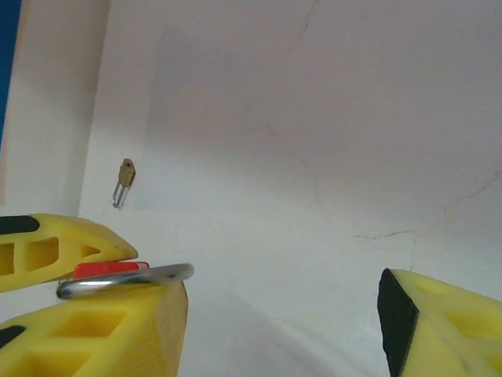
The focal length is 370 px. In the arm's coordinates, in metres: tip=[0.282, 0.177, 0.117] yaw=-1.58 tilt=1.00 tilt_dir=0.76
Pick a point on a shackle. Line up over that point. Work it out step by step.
Shackle: at (126, 277)
Spot straight below the gripper: (459, 262)
Offset right in the image ≈ -0.011 m
Offset up in the image ≈ 0.004 m
Image right, in the arm's axes = (cos(yaw), sin(yaw)) = (cos(-1.58), sin(-1.58)) = (-0.009, -1.000)
Image up, in the arm's axes = (-sin(yaw), cos(yaw)) = (1.000, -0.009)
Move = offset right × image right + offset up × image up = -0.011 × (-0.009, -1.000) + 0.004 × (1.000, -0.009) = (0.004, 0.011) m
Goal = tip + move = (0.282, 0.177) + (0.004, 0.011) = (0.286, 0.188) m
Length of the move = √(0.004² + 0.011²) = 0.012 m
Lined up before the move (within 0.02 m)? 0.012 < 0.02, so yes
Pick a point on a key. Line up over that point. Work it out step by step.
Key: at (126, 178)
Spot straight below the gripper: (459, 262)
Offset right in the image ≈ -0.424 m
Offset up in the image ≈ 0.077 m
Image right, in the arm's axes = (cos(yaw), sin(yaw)) = (cos(-1.58), sin(-1.58)) = (-0.009, -1.000)
Image up, in the arm's axes = (-sin(yaw), cos(yaw)) = (1.000, -0.009)
Move = offset right × image right + offset up × image up = -0.424 × (-0.009, -1.000) + 0.077 × (1.000, -0.009) = (0.081, 0.423) m
Goal = tip + move = (0.282, 0.177) + (0.081, 0.423) = (0.363, 0.600) m
Length of the move = √(0.081² + 0.423²) = 0.431 m
Lined up before the move (within 0.02 m)? 0.431 ≥ 0.02, so no
